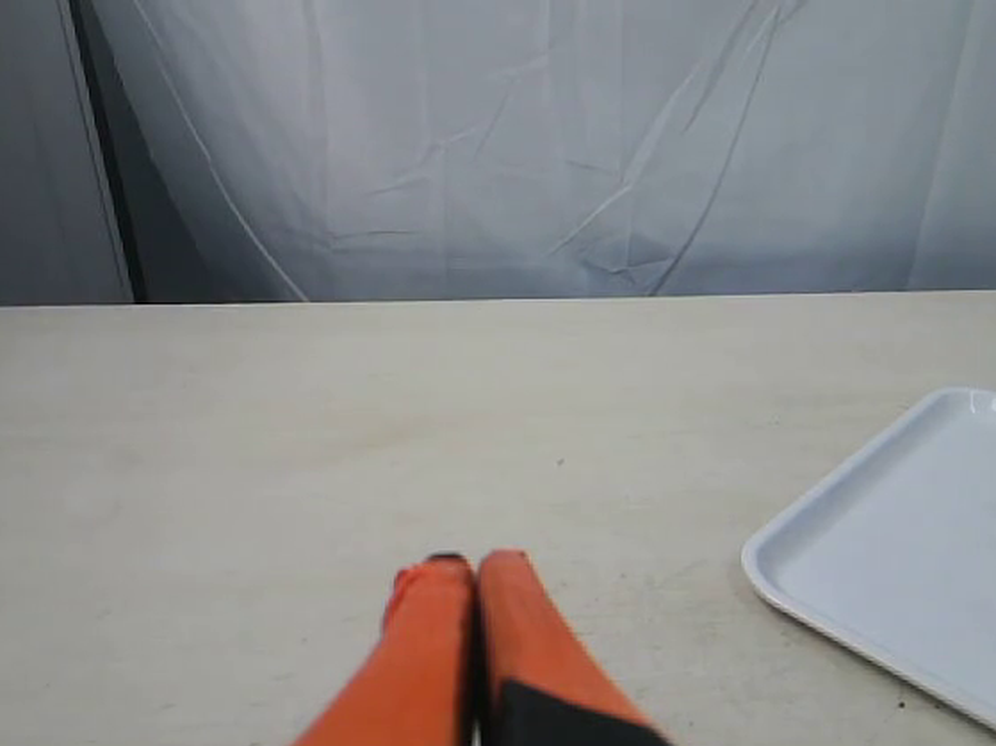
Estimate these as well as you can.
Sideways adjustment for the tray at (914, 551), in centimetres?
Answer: Looks like 22.2cm to the right.
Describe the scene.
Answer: A pale tabletop fills most of the view, with a shallow white tray partly visible at the right. Orange gripper fingers reach in from the bottom, with a bit of something red beside them. A wrinkled grey sheet hangs behind the table.
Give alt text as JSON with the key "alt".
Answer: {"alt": "Orange gripper fingers over a pale tabletop, with a white tray at the right and a grey sheet hanging behind"}
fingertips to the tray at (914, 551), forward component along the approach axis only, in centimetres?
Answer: Estimated 28.1cm.
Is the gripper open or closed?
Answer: The gripper looks closed, with its two fingers nearly touching.
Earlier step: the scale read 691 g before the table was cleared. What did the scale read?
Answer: 691 g
